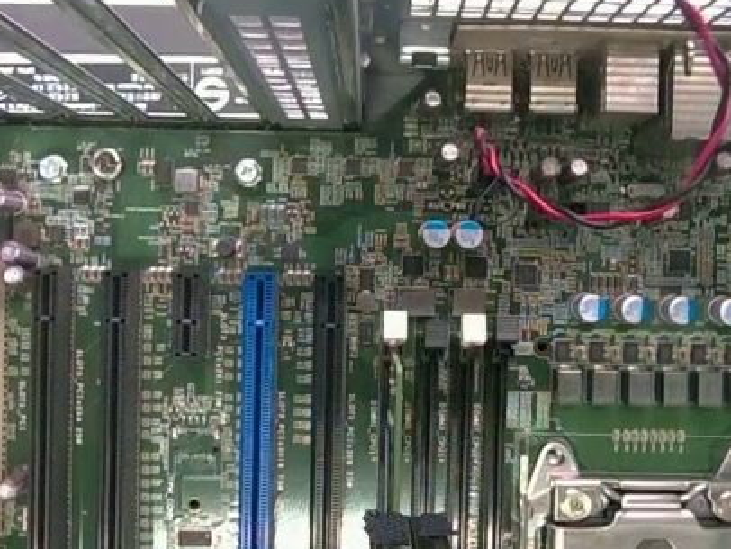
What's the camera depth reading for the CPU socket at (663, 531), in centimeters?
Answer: 20
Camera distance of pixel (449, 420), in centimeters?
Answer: 21
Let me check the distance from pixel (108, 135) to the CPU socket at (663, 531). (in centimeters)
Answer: 20
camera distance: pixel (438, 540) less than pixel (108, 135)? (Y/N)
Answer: Y
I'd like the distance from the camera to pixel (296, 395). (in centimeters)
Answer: 21
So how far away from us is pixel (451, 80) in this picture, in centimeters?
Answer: 21
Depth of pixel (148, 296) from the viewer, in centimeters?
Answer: 21
